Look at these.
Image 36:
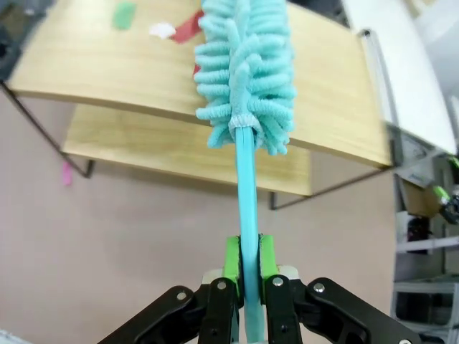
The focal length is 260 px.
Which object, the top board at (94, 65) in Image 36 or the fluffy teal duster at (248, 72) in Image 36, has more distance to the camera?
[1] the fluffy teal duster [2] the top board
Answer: [2] the top board
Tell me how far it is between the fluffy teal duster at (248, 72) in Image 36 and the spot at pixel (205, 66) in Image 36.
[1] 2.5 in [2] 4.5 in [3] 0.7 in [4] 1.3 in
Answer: [4] 1.3 in
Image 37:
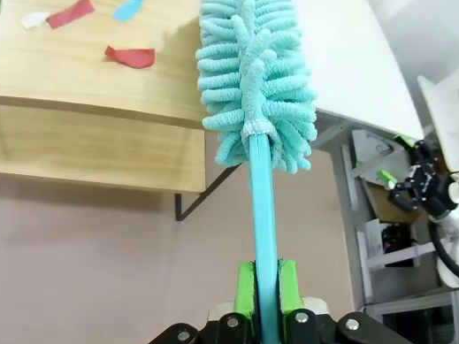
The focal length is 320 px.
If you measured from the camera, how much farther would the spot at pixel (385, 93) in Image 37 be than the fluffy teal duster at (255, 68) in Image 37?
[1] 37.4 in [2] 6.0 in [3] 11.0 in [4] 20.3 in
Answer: [1] 37.4 in
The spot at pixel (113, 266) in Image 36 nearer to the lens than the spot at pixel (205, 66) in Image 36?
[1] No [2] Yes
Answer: [1] No
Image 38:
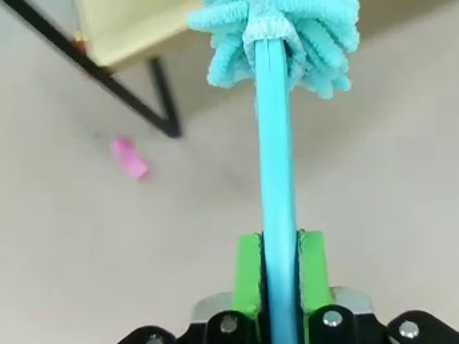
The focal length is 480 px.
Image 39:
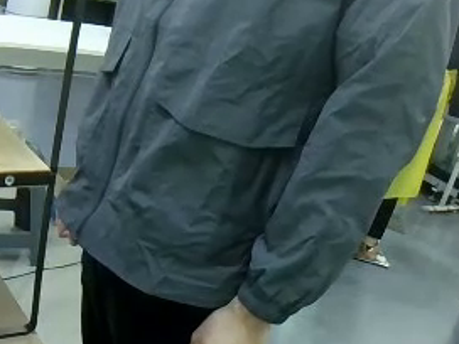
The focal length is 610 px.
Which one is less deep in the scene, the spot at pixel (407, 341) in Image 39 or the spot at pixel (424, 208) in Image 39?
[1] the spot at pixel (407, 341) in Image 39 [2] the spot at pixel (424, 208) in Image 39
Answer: [1] the spot at pixel (407, 341) in Image 39
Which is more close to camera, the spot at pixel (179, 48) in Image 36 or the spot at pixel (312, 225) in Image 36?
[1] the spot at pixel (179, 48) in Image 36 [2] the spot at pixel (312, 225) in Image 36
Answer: [1] the spot at pixel (179, 48) in Image 36
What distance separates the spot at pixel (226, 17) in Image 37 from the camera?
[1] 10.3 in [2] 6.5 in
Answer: [2] 6.5 in
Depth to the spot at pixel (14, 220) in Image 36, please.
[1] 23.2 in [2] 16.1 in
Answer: [2] 16.1 in
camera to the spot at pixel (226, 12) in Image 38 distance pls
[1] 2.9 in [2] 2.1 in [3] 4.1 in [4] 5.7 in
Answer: [4] 5.7 in
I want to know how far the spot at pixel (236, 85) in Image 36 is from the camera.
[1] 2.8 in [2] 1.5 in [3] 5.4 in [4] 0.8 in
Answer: [3] 5.4 in
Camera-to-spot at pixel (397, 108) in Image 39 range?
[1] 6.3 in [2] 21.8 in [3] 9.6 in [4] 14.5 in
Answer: [2] 21.8 in
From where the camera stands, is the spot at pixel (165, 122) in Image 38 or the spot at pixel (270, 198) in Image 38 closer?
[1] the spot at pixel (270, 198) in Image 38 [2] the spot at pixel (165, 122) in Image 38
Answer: [1] the spot at pixel (270, 198) in Image 38
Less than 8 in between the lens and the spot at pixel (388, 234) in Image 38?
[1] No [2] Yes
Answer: [1] No
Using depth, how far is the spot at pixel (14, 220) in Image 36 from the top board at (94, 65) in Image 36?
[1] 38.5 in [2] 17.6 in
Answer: [2] 17.6 in
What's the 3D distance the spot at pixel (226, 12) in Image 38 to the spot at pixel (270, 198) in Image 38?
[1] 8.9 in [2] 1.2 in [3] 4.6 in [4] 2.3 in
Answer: [4] 2.3 in
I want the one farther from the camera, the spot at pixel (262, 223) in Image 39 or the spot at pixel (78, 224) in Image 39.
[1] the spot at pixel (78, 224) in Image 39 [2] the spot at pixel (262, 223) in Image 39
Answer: [1] the spot at pixel (78, 224) in Image 39
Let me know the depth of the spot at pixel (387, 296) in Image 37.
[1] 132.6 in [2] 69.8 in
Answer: [2] 69.8 in
